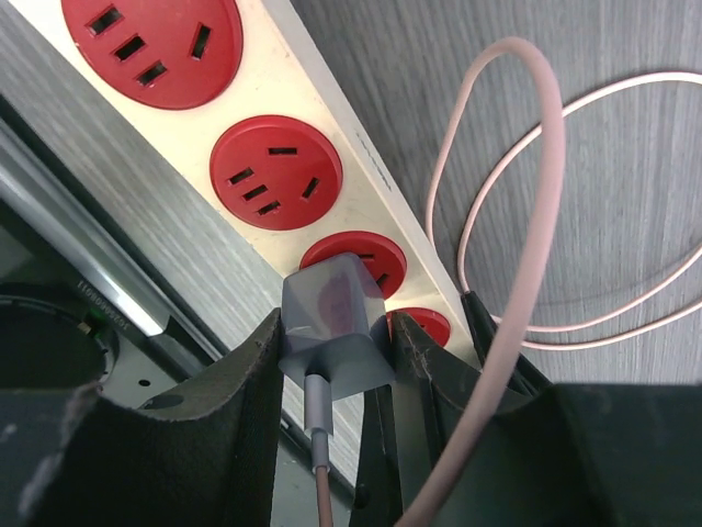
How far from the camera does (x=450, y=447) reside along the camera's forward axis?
0.206ft

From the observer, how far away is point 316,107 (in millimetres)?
110

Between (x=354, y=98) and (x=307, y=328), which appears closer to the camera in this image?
(x=307, y=328)

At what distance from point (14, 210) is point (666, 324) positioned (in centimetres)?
34.6

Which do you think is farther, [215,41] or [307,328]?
[307,328]

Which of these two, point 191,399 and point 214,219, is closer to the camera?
point 191,399

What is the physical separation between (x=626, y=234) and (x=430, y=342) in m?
0.159

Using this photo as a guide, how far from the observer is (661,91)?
6.62 inches

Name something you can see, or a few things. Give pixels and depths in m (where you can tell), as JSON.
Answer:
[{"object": "pink cable", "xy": [540, 228]}, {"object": "white power strip", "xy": [287, 115], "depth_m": 0.111}, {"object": "grey-white plug", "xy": [331, 318], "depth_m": 0.124}]

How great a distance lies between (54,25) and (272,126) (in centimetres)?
5.0

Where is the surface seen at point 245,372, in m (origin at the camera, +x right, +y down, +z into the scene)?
(-0.022, 0.022, 0.089)

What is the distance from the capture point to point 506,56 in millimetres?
154

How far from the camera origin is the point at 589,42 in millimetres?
154

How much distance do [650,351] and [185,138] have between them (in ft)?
0.993

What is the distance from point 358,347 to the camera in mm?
121

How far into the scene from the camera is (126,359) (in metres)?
0.225

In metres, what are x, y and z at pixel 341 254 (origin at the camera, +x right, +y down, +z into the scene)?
(-0.003, -0.004, 0.142)

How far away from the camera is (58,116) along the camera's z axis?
0.151 m
